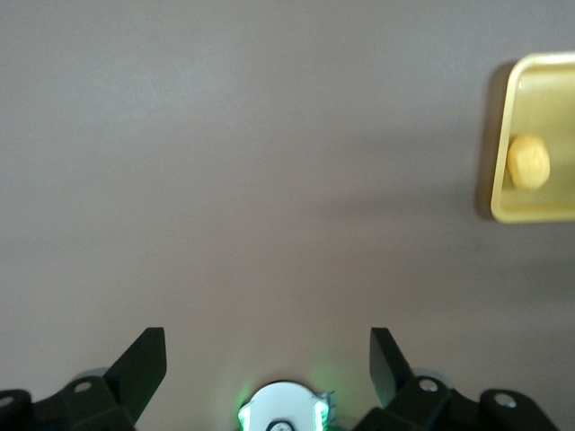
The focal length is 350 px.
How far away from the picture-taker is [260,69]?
54.8cm

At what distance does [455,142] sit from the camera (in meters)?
0.576

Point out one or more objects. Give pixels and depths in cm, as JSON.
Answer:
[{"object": "tray", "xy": [499, 194], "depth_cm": 58.7}, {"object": "potato", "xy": [527, 161], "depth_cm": 54.8}]

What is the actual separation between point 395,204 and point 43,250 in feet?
2.124

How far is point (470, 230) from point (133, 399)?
0.625 meters

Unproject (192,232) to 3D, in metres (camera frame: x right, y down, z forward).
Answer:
(-0.175, 0.023, 0.626)

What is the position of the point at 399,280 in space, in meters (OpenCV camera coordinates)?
(0.203, 0.114, 0.647)

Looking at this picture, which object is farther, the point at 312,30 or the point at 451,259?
the point at 451,259

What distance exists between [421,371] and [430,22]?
634 mm

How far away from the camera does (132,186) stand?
60.4cm

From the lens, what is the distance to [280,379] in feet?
2.341

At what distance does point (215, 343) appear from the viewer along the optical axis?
0.691m

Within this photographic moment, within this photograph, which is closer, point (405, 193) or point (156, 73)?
point (156, 73)

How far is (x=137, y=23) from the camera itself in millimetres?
531

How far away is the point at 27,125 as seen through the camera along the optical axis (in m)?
0.576

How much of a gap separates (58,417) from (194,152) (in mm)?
526

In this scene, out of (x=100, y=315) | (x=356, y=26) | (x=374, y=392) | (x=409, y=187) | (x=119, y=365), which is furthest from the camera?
(x=374, y=392)

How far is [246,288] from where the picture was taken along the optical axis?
2.153ft
